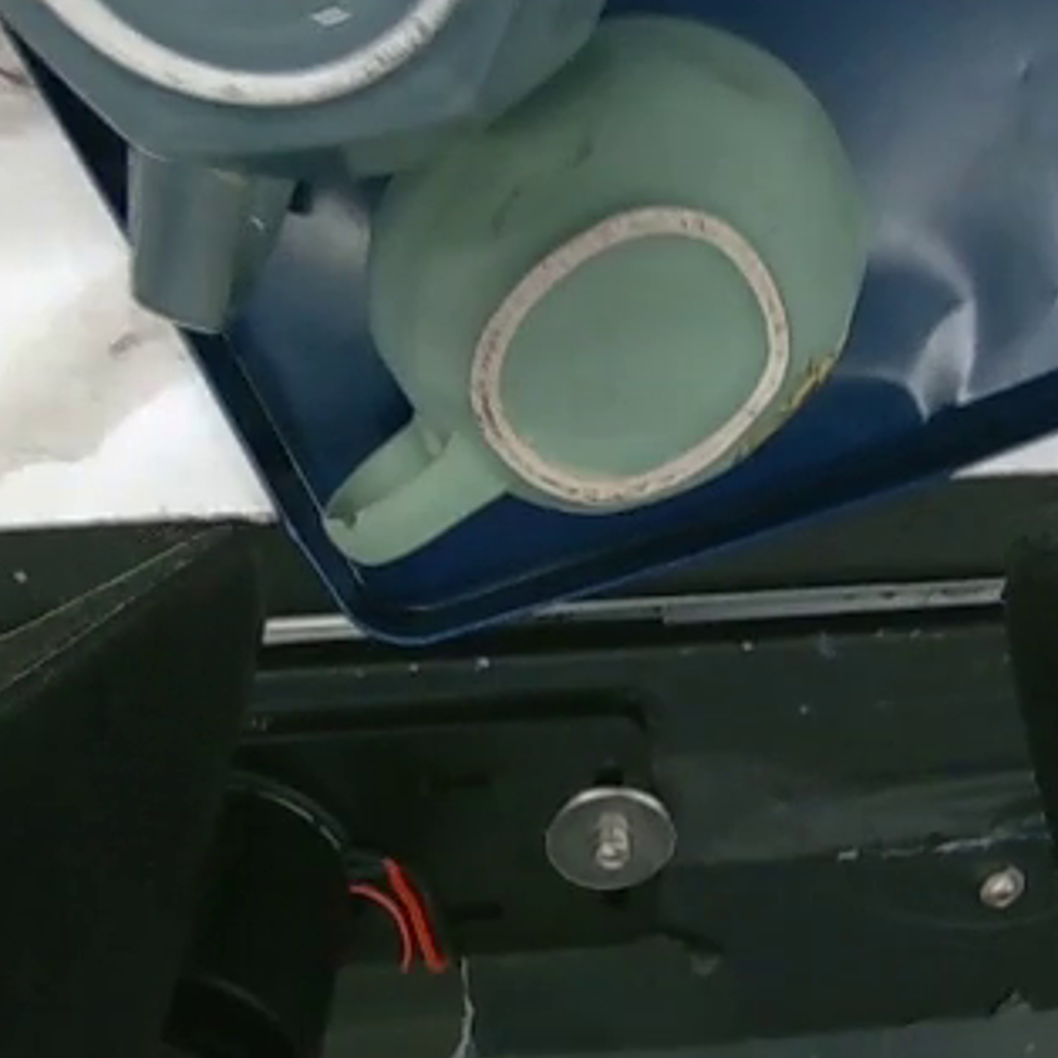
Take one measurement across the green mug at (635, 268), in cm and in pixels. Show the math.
Physical span ~ 11.2 cm
Edge pixels: (335, 493), (832, 122)
Span in pixels = sqrt((832 - 335)**2 + (493 - 122)**2) = 620 px
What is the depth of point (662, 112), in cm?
20.5
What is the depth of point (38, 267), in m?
0.25
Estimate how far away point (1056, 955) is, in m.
0.34
